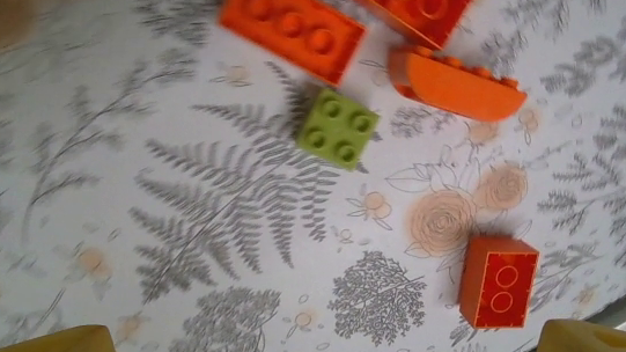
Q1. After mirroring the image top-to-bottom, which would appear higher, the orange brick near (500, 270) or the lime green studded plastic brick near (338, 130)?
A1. The orange brick

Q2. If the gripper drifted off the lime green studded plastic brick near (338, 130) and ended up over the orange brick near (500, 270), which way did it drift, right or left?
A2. Right

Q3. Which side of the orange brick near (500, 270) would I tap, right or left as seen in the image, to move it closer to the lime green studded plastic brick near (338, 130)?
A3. Right

